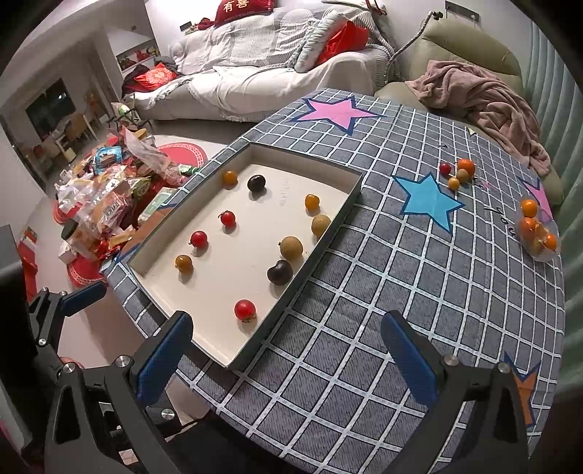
If the image is given a quarter turn clockwise, would the blue star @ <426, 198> end up above or below the tan round fruit @ <290, 247>? -> below
Listing them left to right as the camera sees them, which should I name first, the tan round fruit @ <290, 247> or the blue star? -> the tan round fruit
